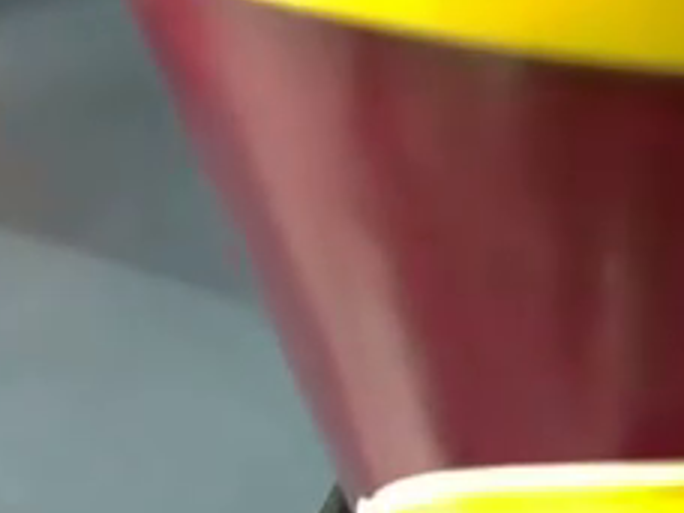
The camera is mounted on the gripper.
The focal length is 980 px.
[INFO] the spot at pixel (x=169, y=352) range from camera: 282 mm
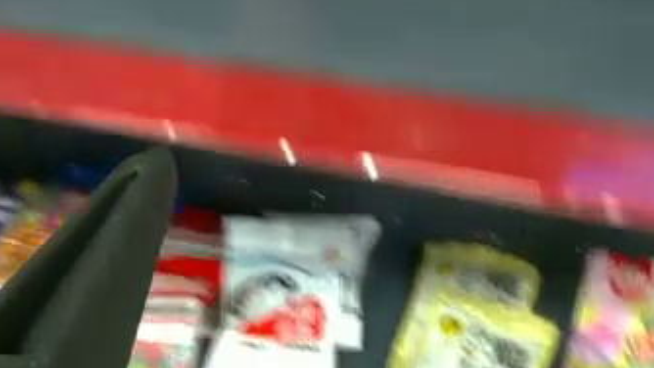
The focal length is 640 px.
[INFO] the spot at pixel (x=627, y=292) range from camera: 486 mm
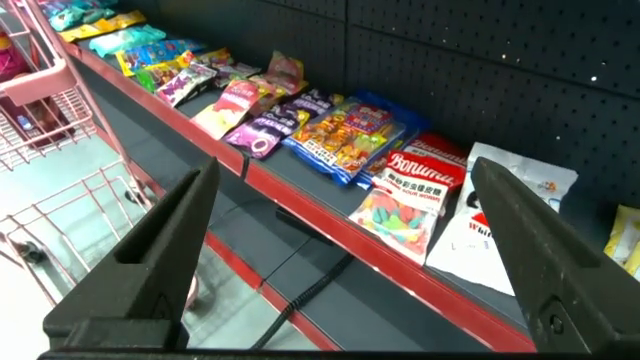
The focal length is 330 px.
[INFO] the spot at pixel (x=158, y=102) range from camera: 774 mm
